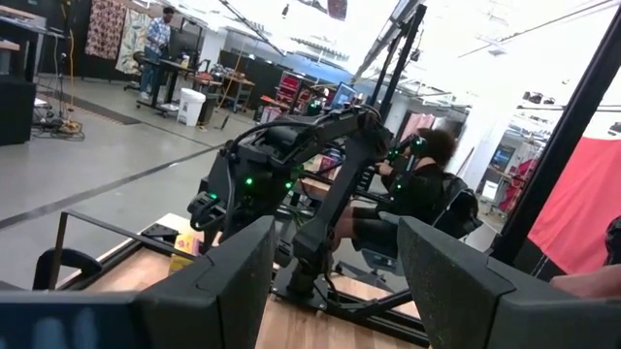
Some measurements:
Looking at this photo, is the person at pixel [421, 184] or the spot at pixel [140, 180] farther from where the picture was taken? The farther one is the spot at pixel [140, 180].
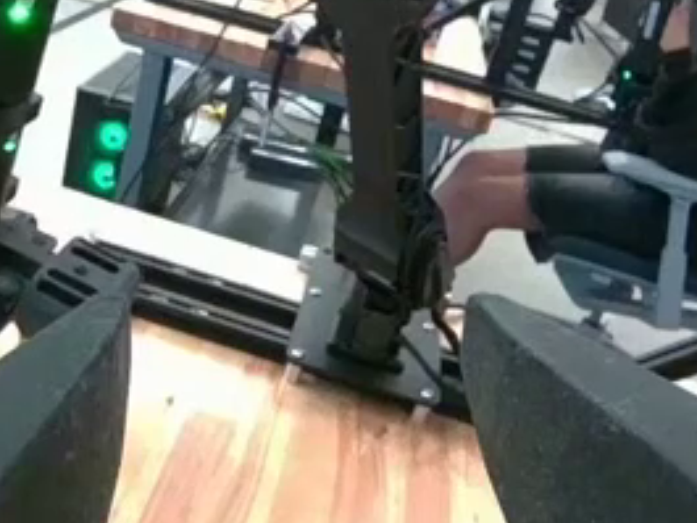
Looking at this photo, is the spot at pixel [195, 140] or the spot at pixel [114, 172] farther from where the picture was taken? The farther one is the spot at pixel [195, 140].
